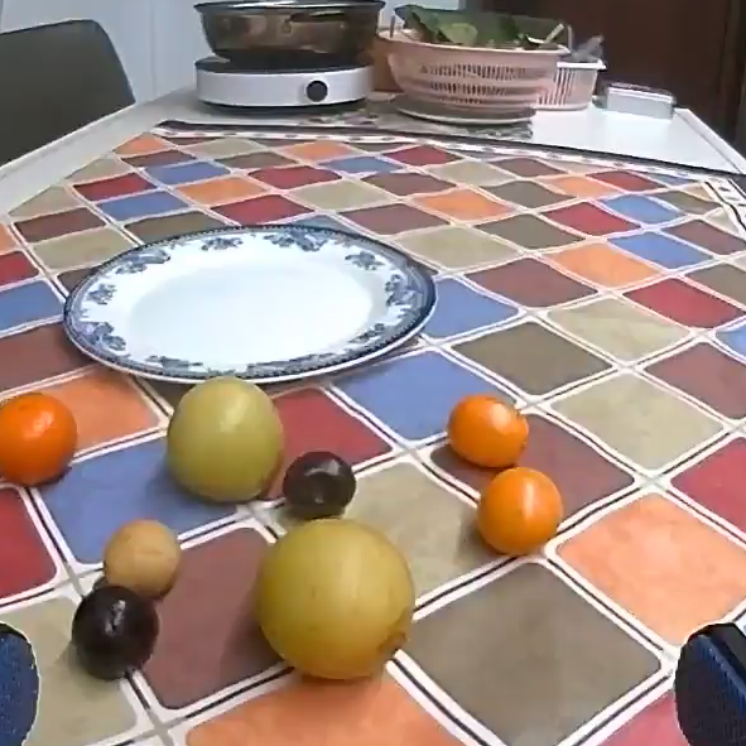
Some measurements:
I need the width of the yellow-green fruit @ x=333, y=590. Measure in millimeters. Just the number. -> 46
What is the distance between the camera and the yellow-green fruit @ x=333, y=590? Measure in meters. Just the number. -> 0.215
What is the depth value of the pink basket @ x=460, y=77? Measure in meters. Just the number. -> 0.872
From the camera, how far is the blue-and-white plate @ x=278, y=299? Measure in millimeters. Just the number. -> 465
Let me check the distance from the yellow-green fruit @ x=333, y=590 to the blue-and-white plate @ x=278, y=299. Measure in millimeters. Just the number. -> 278
